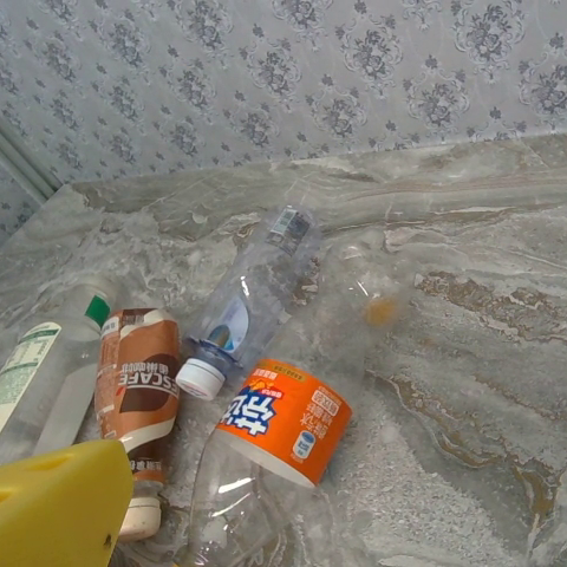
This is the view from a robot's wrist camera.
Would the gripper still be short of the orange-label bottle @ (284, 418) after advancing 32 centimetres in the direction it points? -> No.
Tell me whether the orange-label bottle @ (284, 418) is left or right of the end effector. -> Left.
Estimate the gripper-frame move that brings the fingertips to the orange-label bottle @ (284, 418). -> Left 3.6 centimetres; down 10.4 centimetres; forward 13.0 centimetres.
